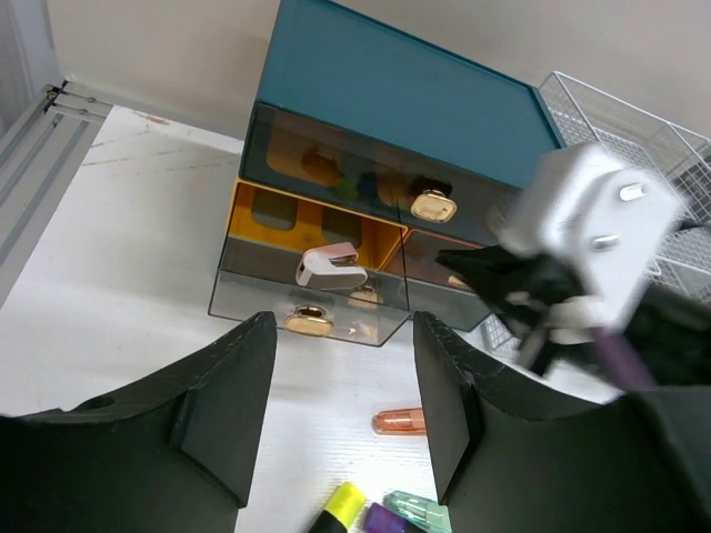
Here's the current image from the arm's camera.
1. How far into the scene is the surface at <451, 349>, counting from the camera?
103mm
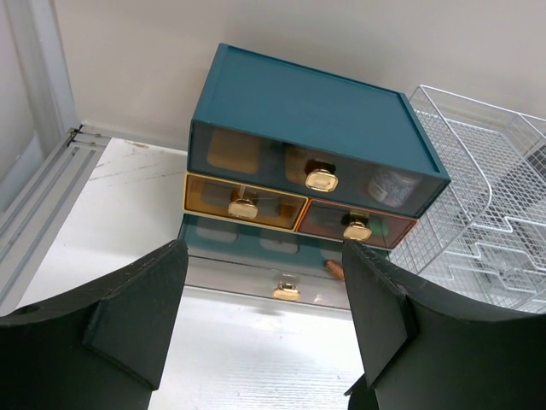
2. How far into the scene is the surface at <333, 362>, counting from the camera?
457mm
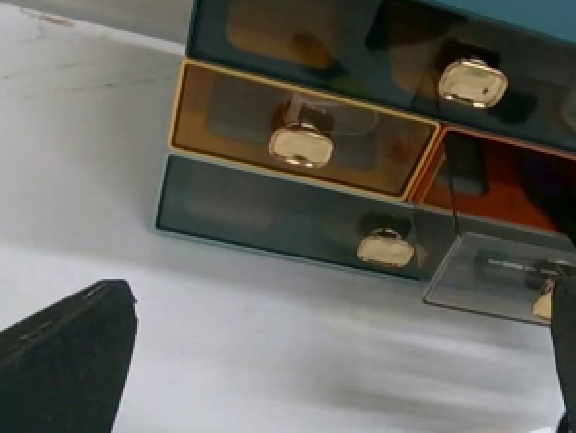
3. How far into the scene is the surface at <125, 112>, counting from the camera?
645mm
